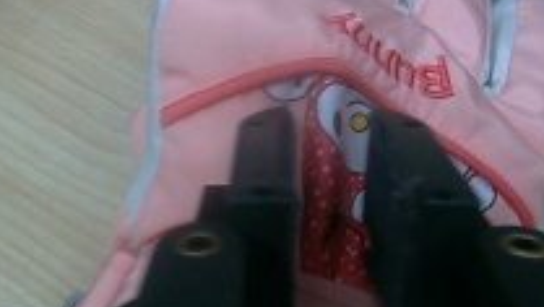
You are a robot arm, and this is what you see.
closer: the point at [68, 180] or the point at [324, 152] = point at [324, 152]
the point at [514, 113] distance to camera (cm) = 12.8
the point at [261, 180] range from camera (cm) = 7.9
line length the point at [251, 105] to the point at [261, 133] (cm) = 1.9
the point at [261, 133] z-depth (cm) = 9.3
